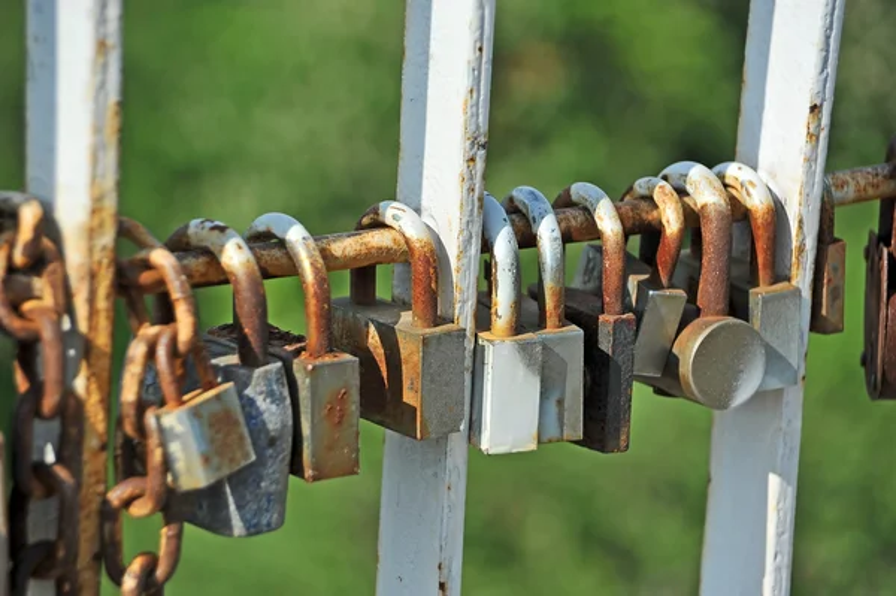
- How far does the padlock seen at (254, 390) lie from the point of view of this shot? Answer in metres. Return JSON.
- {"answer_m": 0.800}
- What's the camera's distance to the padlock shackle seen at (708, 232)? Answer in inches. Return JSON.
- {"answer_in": 36.1}
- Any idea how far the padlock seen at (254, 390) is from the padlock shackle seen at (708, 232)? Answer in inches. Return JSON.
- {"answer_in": 8.1}
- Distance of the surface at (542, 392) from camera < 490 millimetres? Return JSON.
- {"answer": false}
